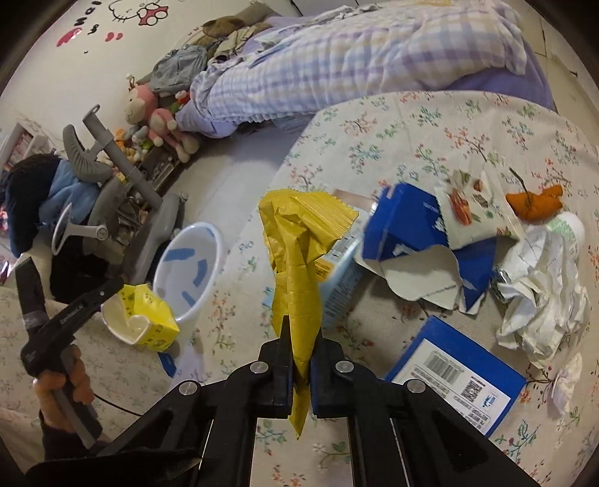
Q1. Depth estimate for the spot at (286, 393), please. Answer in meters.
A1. 0.07 meters.

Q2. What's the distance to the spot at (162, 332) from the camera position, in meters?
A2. 0.20 meters.

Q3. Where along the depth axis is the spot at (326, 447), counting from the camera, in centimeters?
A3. 14 centimeters.

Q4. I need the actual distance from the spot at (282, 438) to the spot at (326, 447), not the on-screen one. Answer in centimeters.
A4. 4 centimeters.

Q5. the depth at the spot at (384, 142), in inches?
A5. 9 inches.

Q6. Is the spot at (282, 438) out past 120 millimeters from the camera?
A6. Yes.

